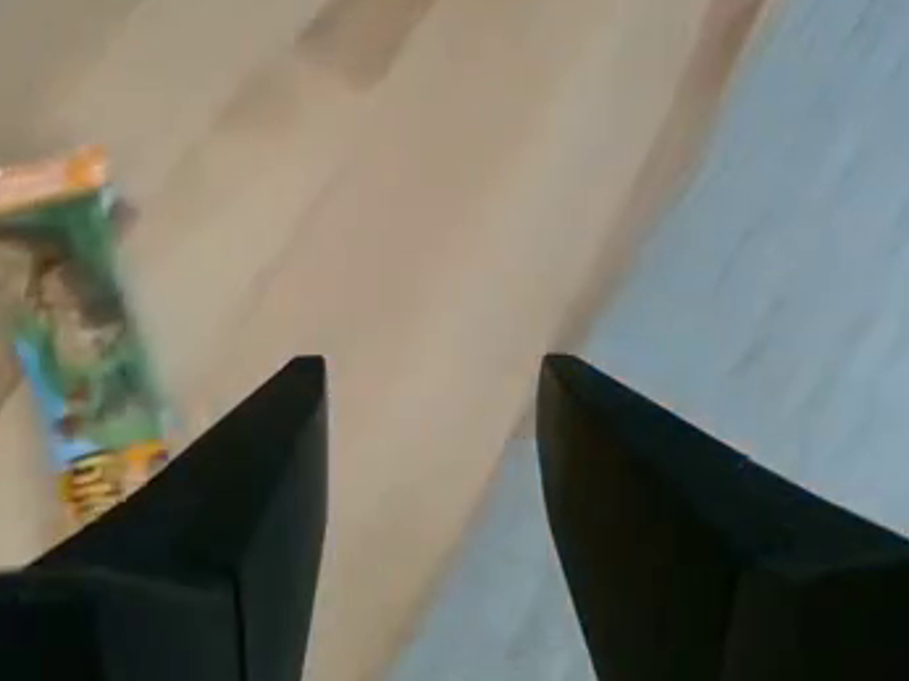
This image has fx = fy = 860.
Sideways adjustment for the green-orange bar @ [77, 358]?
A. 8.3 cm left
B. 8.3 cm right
A. 8.3 cm left
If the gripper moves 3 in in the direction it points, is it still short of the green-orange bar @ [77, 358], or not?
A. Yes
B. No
A. Yes
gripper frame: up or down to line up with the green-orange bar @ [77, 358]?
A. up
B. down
B. down
